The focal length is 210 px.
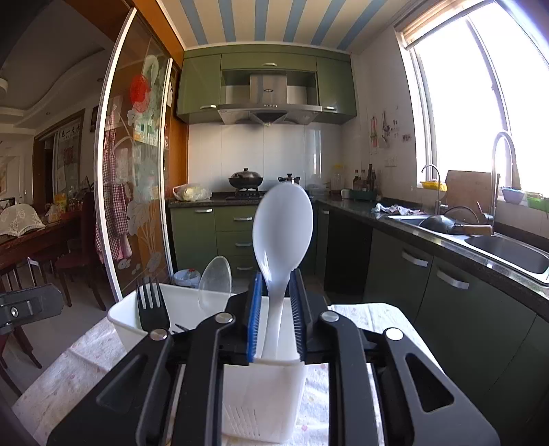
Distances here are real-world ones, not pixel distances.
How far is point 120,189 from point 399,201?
6.193ft

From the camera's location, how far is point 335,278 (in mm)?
1394

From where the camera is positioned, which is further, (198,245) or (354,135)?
(354,135)

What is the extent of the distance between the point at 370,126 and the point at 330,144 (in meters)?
0.603

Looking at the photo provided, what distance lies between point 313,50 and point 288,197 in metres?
2.340

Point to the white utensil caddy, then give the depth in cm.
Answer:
[264,395], 9.6 cm

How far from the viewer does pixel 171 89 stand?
1.481m

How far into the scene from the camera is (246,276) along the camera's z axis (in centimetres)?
186.1

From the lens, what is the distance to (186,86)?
62.51 inches

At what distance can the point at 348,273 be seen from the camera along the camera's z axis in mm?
1177

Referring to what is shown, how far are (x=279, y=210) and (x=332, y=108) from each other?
2.052 meters

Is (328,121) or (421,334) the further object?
(328,121)

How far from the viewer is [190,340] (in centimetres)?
6.7

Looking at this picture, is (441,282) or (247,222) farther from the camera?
(247,222)

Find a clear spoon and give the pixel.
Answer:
(215,281)

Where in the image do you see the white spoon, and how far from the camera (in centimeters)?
(283,226), 12.4 centimeters

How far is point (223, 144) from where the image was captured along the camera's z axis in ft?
6.917

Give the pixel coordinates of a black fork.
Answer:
(151, 305)

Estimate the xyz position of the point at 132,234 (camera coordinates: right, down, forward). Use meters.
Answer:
(-0.881, 0.050, 1.118)

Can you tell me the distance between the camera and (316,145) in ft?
7.244

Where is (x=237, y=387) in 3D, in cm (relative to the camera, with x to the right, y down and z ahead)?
(-2.1, 9.5, 9.7)
